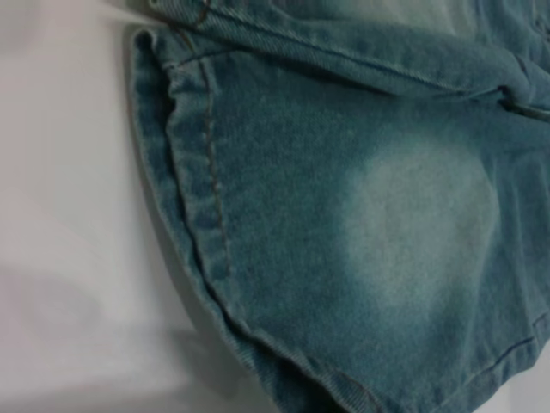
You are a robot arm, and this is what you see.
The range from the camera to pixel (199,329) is 182 mm.
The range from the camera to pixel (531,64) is 341 mm.
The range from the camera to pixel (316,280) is 219 mm.
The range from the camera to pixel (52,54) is 154 mm.
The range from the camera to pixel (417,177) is 283 mm.
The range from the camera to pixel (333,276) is 227 mm.
